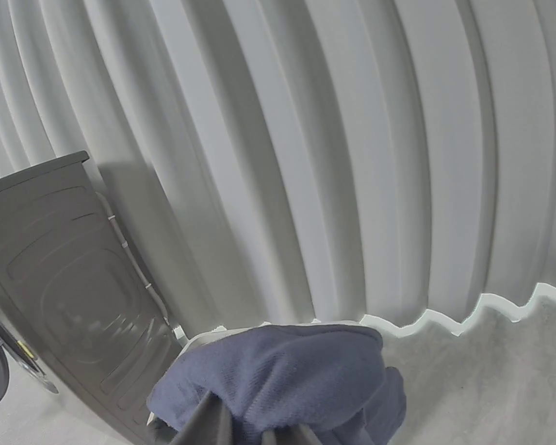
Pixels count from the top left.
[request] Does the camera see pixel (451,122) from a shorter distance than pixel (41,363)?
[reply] no
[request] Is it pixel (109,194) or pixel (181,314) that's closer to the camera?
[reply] pixel (109,194)
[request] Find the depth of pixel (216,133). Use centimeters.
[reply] 64.2
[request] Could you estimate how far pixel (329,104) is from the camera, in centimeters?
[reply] 59.9
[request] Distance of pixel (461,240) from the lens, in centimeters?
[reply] 65.8
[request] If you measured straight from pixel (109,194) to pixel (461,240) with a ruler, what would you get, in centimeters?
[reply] 109.7
